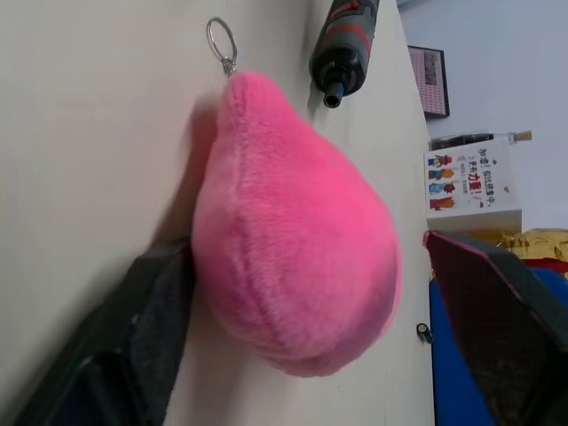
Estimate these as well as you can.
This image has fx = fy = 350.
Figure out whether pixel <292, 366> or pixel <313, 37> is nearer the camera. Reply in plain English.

It's pixel <292, 366>.

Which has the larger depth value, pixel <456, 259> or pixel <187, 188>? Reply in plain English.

It would be pixel <187, 188>.

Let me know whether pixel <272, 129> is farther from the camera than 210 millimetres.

No

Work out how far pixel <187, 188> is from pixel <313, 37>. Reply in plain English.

Roughly 201 millimetres in a straight line.

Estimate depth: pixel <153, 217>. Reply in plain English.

Looks like 100 millimetres.

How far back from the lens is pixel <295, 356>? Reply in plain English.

About 83 millimetres from the camera.

